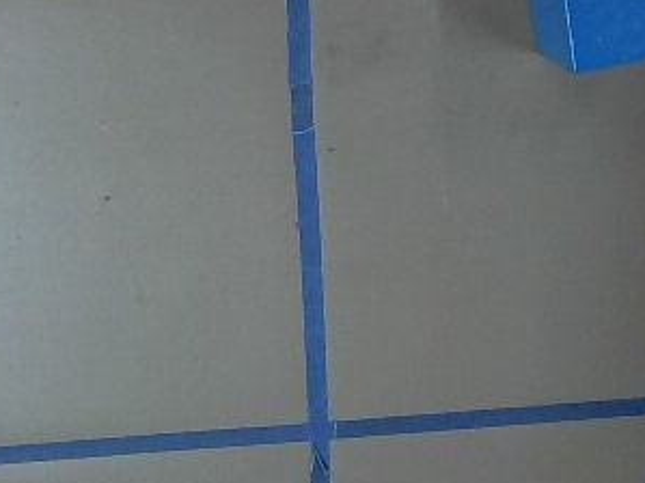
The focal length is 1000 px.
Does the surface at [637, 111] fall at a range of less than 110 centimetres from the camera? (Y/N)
Y
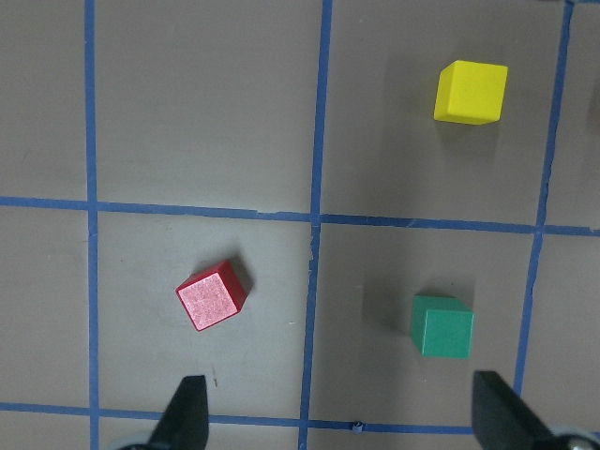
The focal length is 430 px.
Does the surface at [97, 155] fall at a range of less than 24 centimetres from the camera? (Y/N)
N
